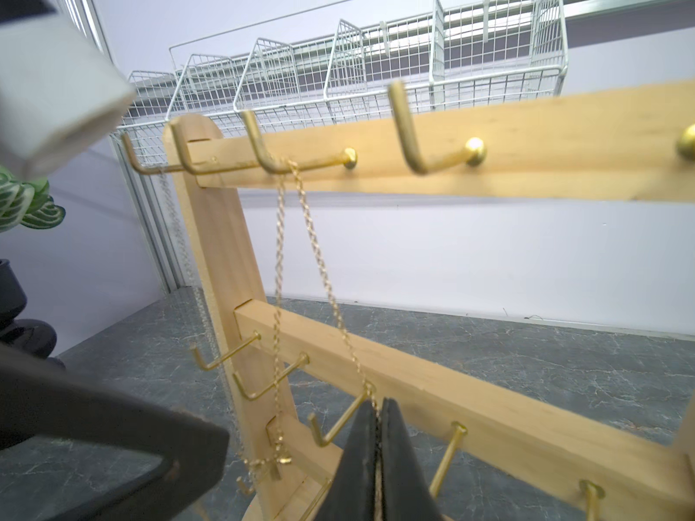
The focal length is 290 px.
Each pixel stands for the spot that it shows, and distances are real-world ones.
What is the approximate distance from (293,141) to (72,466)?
0.415m

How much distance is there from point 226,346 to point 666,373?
0.461 metres

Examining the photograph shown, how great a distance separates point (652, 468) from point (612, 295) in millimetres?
438

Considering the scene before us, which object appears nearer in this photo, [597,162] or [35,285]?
[597,162]

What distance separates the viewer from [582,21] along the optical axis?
12.23 inches

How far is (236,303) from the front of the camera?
173 millimetres

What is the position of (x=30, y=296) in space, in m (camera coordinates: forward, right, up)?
(0.524, -0.505, -0.054)

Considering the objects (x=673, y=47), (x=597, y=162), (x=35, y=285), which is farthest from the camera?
(x=35, y=285)

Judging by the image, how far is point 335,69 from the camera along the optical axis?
414 millimetres

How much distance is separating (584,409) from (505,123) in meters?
0.351

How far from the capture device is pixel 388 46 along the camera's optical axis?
1.228 feet

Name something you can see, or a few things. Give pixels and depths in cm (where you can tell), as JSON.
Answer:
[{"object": "necklace", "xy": [322, 268]}, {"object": "top rail", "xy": [543, 135], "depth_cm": 6.1}]

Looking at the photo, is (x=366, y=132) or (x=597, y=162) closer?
(x=597, y=162)

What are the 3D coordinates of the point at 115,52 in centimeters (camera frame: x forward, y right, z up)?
(56.7, -41.8, 35.4)

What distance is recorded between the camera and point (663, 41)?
0.285 metres

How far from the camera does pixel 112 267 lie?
63.1cm

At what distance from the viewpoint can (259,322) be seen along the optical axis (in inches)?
6.27

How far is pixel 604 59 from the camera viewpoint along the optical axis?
0.313m
